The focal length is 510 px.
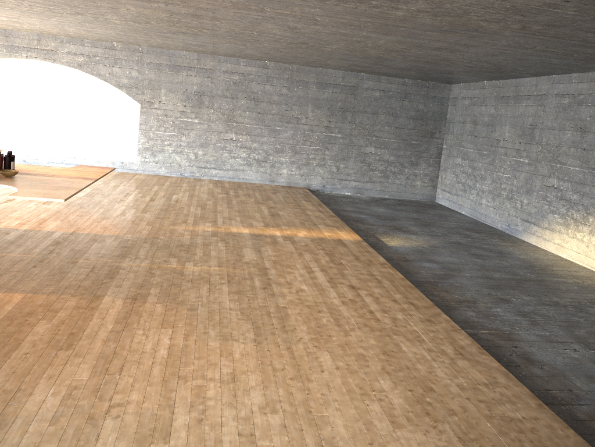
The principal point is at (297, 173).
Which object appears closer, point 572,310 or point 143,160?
point 572,310

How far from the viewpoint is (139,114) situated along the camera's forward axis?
34.6 feet

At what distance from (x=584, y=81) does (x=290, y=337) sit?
595 centimetres

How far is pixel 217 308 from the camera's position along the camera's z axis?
153 inches

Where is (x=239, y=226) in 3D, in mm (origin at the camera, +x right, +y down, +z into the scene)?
(-754, 684, 6685)

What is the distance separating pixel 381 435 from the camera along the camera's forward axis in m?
2.52

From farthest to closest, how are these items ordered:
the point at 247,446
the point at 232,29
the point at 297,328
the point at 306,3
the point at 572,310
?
the point at 232,29 > the point at 572,310 > the point at 306,3 > the point at 297,328 > the point at 247,446

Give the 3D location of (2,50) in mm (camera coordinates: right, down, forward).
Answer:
(-5571, -2314, 9690)

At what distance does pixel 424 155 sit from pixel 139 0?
7525 mm

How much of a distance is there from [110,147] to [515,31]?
26.9 ft

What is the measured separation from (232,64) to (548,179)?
20.3 ft

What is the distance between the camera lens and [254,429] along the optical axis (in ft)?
8.08

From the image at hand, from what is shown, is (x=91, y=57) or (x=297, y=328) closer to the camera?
(x=297, y=328)

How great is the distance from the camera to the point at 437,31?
17.3 feet

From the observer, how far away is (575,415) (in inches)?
120

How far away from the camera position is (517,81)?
873cm

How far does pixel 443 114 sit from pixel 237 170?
182 inches

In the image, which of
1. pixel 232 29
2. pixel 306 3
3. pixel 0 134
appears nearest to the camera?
pixel 306 3

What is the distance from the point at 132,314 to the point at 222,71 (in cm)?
742

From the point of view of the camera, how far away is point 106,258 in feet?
15.7

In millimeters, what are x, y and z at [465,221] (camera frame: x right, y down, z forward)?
(3063, 870, 9339)

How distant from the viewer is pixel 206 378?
2875mm

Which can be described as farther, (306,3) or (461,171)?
(461,171)
